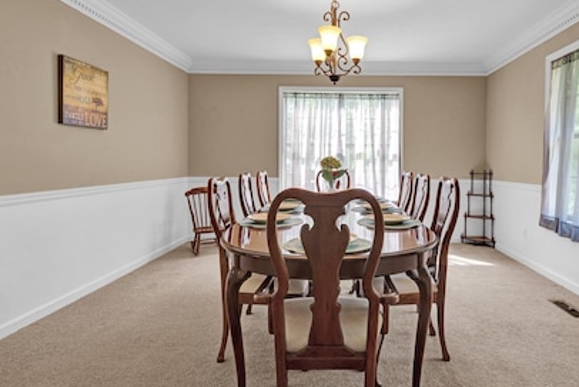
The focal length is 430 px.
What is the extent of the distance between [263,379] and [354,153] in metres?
4.06

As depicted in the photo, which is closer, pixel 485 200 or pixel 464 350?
pixel 464 350

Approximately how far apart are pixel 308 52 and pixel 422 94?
1.74m

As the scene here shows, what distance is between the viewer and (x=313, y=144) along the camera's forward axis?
601 cm

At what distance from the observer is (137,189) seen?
4.74 metres

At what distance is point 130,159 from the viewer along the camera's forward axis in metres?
4.61

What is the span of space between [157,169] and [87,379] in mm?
3115

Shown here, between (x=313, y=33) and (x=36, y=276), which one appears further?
(x=313, y=33)

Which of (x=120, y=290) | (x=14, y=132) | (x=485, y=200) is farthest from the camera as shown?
(x=485, y=200)

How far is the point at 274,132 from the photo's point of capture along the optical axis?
6025 millimetres

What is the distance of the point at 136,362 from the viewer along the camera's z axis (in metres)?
2.59

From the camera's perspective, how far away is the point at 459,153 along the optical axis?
5.76 m

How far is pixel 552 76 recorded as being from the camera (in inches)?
149

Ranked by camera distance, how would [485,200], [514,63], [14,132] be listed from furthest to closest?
[485,200] → [514,63] → [14,132]

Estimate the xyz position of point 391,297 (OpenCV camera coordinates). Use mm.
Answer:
(418, 417, 1722)

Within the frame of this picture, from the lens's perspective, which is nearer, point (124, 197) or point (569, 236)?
point (569, 236)

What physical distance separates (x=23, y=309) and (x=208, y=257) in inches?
84.3

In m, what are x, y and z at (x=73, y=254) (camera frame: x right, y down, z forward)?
(-1.70, 0.47, 3.71)

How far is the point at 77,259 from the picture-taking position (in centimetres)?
377

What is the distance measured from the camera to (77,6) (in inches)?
143

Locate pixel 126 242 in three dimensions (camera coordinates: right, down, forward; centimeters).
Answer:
(-160, 47, 455)

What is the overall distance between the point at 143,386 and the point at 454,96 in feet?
16.8

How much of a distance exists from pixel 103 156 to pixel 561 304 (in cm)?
412
